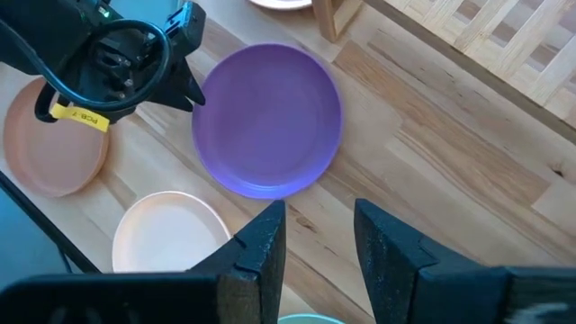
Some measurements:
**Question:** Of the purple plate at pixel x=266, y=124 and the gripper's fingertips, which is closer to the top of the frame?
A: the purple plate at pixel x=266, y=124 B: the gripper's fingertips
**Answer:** A

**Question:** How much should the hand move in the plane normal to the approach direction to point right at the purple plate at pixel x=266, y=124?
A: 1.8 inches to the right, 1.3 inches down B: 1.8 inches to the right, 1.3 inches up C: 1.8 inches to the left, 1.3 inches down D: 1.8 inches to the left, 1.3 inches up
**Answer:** C

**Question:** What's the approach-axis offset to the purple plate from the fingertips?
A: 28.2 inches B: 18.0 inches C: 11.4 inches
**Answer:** C

